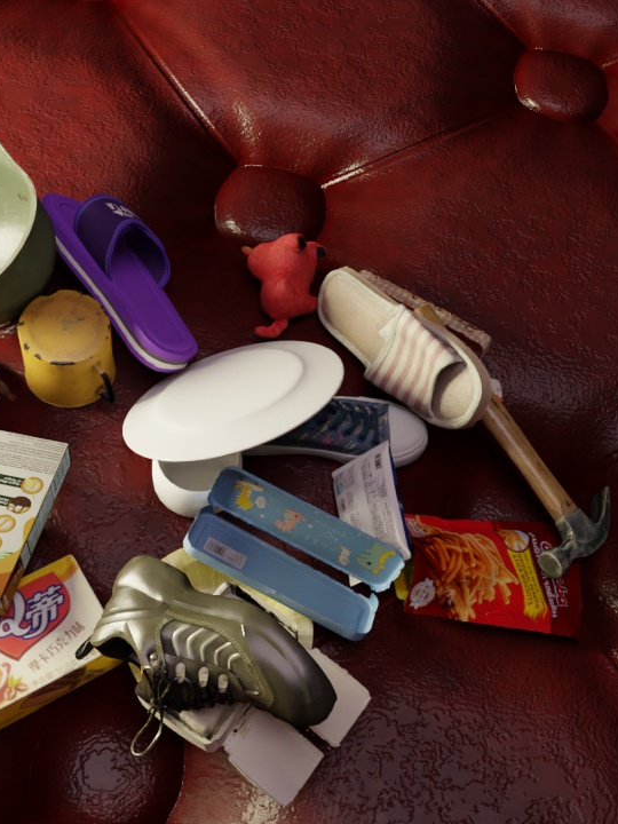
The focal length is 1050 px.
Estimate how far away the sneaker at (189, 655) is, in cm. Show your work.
Opposite edges: (75, 655), (311, 655)
True span parallel to the image plane ≈ 20.5 cm
Span in pixels = 311 − 75 = 236 px
Distance from the camera = focal length × true span / span in pixels = 1050 × 20.5 / 236 = 91.2 cm
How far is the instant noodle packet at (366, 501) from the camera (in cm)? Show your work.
Opposite edges: (380, 443), (403, 561)
True span parallel to the image plane ≈ 12.7 cm
Span in pixels = √((403 − 380)² + (561 − 443)²) = 120 px
Distance from the camera = focal length × true span / span in pixels = 1050 × 12.7 / 120 = 111.1 cm
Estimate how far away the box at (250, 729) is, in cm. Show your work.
Opposite edges: (320, 650), (230, 763)
True span parallel to the image plane ≈ 13.5 cm
Span in pixels = √((320 − 230)² + (763 − 650)²) = 144 px
Distance from the camera = focal length × true span / span in pixels = 1050 × 13.5 / 144 = 98.4 cm
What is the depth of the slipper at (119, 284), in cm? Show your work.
Opposite edges: (51, 194), (180, 370)
True span parallel to the image plane ≈ 24.7 cm
Span in pixels = √((180 − 51)² + (370 − 194)²) = 218 px
Distance from the camera = focal length × true span / span in pixels = 1050 × 24.7 / 218 = 119.0 cm
